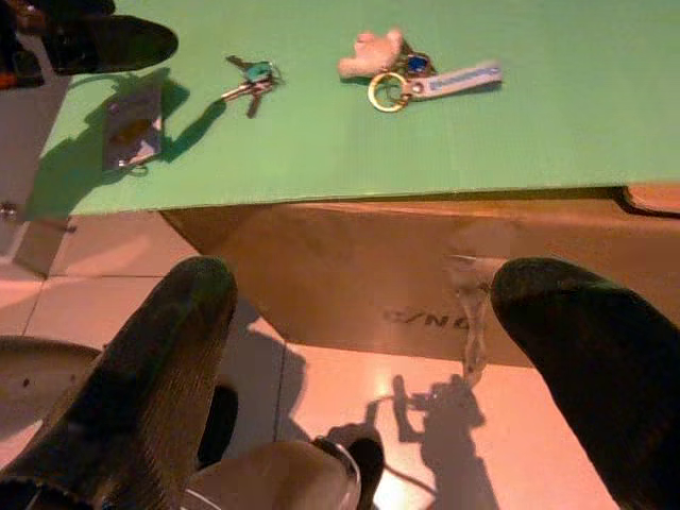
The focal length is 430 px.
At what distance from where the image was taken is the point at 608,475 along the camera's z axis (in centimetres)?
7.1

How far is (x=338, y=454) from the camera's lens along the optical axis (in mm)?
369

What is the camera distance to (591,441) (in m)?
0.074

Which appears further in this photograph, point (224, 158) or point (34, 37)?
point (224, 158)

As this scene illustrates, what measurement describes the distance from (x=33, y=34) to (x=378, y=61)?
7.94 inches

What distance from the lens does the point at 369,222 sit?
0.298 m

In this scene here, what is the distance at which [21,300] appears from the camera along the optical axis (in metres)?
0.854

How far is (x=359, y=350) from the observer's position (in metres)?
0.677

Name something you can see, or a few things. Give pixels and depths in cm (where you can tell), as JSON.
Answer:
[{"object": "white strap", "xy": [455, 77], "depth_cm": 29.9}, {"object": "cardboard box", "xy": [424, 287]}, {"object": "small flat card", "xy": [133, 126], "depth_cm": 32.6}]

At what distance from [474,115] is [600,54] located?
10.1 cm

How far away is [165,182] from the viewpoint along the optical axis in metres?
0.303

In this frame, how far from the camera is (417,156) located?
28.4cm

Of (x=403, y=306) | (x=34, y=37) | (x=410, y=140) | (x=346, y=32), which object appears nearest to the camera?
(x=34, y=37)

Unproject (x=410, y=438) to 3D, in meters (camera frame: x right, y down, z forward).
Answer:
(0.103, 0.272, 0.624)

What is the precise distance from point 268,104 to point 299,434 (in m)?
0.504

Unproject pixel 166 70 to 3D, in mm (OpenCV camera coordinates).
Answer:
(-142, -146, 354)

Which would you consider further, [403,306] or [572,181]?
[403,306]

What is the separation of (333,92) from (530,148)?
0.142 metres
